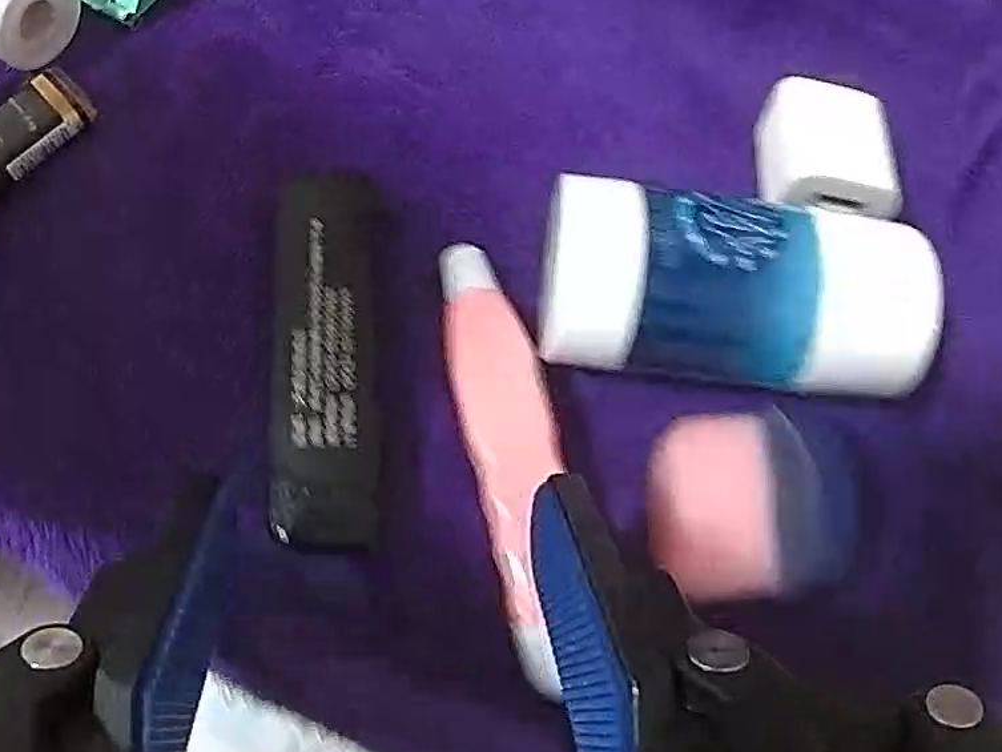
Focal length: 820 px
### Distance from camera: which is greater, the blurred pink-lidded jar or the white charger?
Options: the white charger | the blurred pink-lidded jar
the white charger

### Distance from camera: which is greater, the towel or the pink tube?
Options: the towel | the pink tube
the towel

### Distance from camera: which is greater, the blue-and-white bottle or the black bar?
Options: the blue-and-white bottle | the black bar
the black bar

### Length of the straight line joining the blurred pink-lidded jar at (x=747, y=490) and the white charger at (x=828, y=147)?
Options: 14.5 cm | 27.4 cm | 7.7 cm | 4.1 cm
7.7 cm

